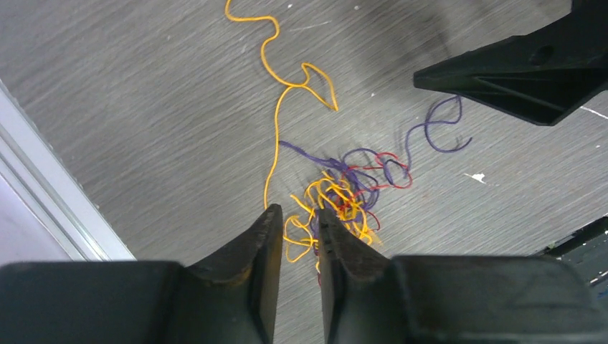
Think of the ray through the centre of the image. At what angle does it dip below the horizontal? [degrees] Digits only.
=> 79
